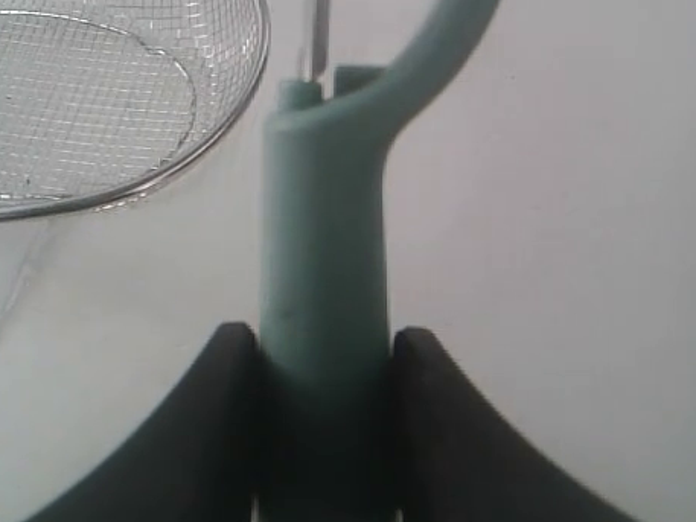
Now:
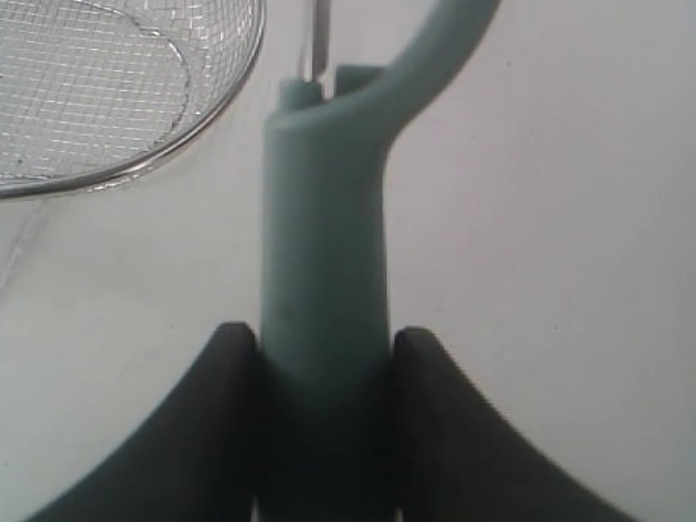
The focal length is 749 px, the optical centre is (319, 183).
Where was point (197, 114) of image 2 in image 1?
[203, 132]
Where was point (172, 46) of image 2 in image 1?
[178, 65]
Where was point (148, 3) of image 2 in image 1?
[153, 23]
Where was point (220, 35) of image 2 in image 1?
[225, 54]
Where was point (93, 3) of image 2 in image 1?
[99, 24]
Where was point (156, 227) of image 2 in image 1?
[163, 245]
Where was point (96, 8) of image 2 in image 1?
[103, 28]
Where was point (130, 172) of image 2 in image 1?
[137, 191]
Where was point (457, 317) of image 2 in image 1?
[466, 332]
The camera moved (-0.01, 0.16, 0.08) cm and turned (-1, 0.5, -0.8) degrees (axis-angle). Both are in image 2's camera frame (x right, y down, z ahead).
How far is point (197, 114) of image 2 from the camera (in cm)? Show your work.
Match in image 1: (203, 132)
Lens distortion: small
Corrected for the turn = (203, 132) rotated by (1, -0.5, 0.8) degrees = (197, 117)
Disparity in y = 117 - 114 = 3 px, too small to triangulate
Estimated depth ≈ 40.2 cm
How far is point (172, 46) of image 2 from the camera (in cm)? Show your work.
Match in image 1: (178, 65)
Lens distortion: small
Corrected for the turn = (178, 65) rotated by (1, -0.5, 0.8) degrees = (173, 49)
Disparity in y = 49 - 46 = 3 px, too small to triangulate
Estimated depth ≈ 42.6 cm
